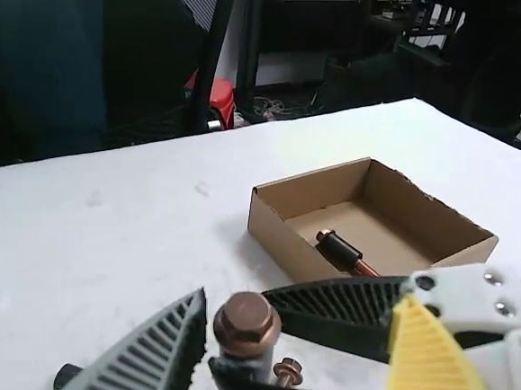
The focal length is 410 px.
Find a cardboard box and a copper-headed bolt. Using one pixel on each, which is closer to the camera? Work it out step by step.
Cardboard box: at (269, 217), depth ≈ 35.0 cm
Copper-headed bolt: at (247, 320), depth ≈ 12.3 cm
Comparison: 12.3 < 35.0
Closer: copper-headed bolt
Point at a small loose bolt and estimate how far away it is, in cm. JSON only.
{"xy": [287, 370], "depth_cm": 26.2}
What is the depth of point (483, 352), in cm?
10.1
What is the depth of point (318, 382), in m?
0.27
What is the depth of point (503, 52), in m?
1.27
